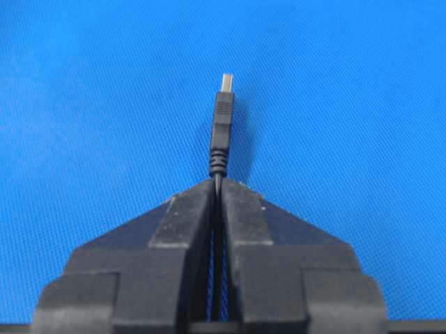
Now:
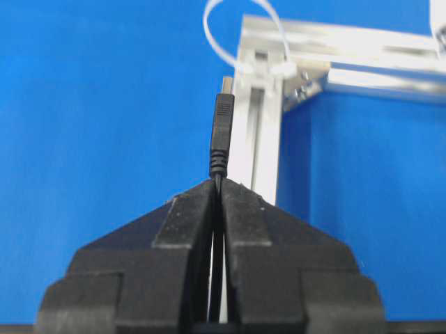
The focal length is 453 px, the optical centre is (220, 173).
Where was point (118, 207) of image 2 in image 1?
[380, 166]
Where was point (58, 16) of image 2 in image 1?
out of view
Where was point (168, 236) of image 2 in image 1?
on the gripper
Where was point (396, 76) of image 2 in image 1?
out of view
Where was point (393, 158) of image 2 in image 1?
out of view
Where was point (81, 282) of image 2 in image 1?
on the gripper
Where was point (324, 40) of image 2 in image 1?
out of view
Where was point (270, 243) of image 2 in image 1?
on the gripper
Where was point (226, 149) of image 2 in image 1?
moved
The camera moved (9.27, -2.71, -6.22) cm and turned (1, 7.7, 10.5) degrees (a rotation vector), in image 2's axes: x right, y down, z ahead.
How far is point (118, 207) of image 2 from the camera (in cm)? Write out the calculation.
In image 1: (380, 166)
Lens distortion: small
Corrected for the turn = (380, 166) rotated by (-1, -7.7, -10.5) degrees = (311, 151)
Disparity in x = 311 - 118 = 193 px
Pixels from centre = 311 - 220 = 91 px
Depth = (focal length * move right - pixels from centre * move ahead) / disparity = (453 * 9.27 - 91 * (-6.22)) / 193 = (4199.31 - (-566.02)) / 193 = 4765.33 / 193 = 24.7 cm
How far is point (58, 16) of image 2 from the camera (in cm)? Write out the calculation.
In image 1: out of view, so can't triangulate
Depth by eye: about 32.1 cm
